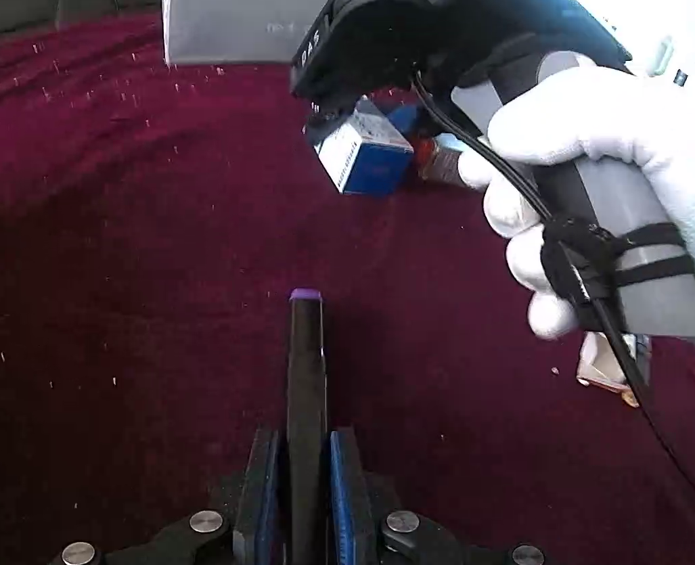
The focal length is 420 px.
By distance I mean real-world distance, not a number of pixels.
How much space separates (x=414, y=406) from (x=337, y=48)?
0.129m

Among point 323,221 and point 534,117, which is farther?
point 323,221

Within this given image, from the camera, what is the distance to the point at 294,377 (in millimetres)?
122

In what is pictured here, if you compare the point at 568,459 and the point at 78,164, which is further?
the point at 78,164

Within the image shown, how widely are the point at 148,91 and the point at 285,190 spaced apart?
0.547ft

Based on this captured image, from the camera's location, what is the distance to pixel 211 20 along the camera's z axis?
0.931 ft

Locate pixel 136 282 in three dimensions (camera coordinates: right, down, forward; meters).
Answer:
(-0.083, -0.002, 0.149)

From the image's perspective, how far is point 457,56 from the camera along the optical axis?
110 mm

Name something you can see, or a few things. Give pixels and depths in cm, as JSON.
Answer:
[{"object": "maroon cloth", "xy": [93, 218], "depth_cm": 16.8}]

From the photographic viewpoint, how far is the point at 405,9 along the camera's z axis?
0.097 meters

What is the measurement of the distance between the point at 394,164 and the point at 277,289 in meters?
0.100

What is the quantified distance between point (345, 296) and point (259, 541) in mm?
116

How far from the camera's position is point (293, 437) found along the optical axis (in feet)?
0.349

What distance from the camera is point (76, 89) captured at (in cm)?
26.0

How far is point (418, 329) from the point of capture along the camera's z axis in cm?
17.0

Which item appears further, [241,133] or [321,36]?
[241,133]

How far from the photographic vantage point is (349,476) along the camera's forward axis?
0.280ft

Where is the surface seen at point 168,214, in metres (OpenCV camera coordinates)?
(-0.082, -0.034, 0.180)
